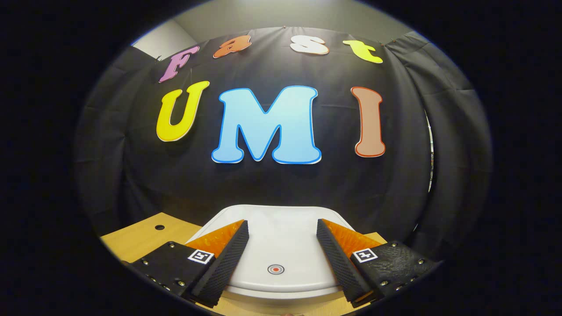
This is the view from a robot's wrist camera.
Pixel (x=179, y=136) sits 42.8 cm from the camera.
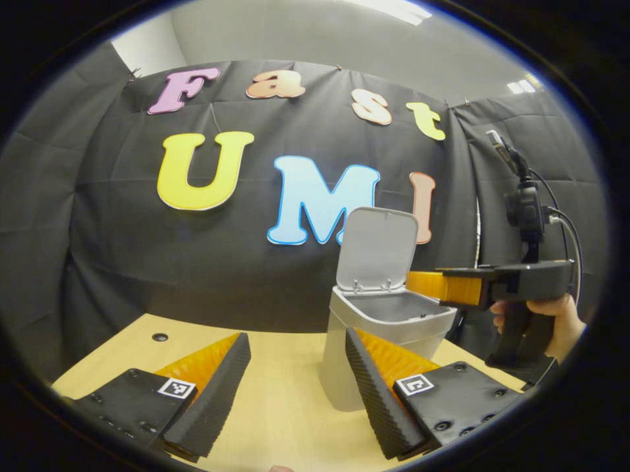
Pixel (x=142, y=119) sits 53.6 cm from the camera.
